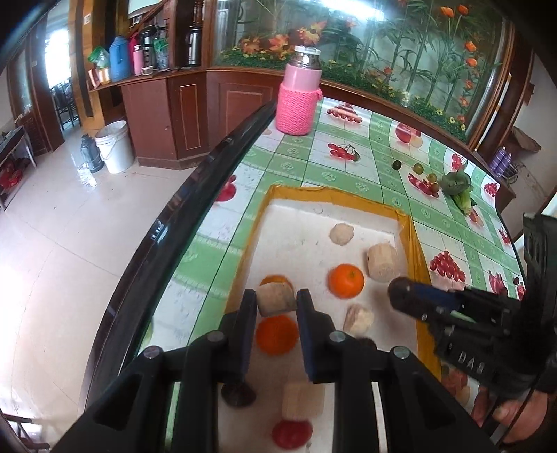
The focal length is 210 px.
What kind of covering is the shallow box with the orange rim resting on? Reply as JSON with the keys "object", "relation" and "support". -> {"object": "shallow box with orange rim", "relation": "on", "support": "green and white checked tablecloth with a fruit pattern"}
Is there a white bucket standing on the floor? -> Yes, there is.
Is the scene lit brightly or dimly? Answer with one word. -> Brightly
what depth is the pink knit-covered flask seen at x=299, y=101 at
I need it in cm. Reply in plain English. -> Somewhere near 33.2 centimeters.
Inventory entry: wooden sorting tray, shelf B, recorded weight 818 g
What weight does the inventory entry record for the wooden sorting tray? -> The recorded weight is 818 g.
